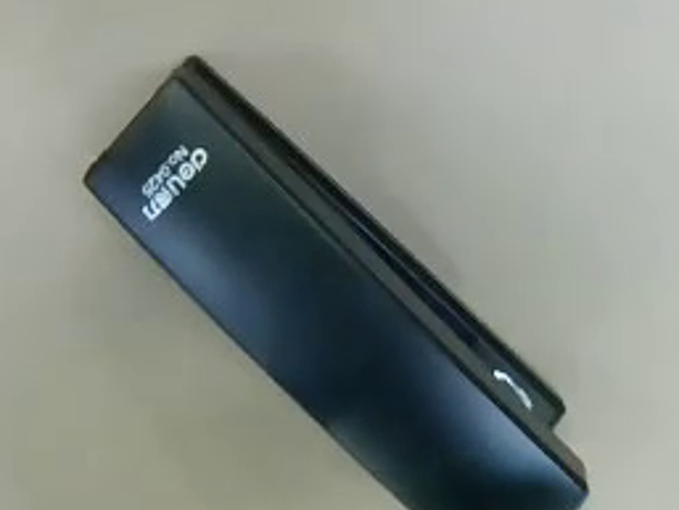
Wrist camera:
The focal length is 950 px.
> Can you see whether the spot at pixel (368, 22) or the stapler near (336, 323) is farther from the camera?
the spot at pixel (368, 22)
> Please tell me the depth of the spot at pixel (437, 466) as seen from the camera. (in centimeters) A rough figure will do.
17 centimeters
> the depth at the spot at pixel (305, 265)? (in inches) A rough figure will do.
7 inches
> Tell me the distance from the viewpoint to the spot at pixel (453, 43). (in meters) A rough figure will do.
0.21 meters
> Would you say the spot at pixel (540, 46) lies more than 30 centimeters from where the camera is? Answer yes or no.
no
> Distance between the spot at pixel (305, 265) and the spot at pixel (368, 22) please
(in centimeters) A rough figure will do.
7 centimeters
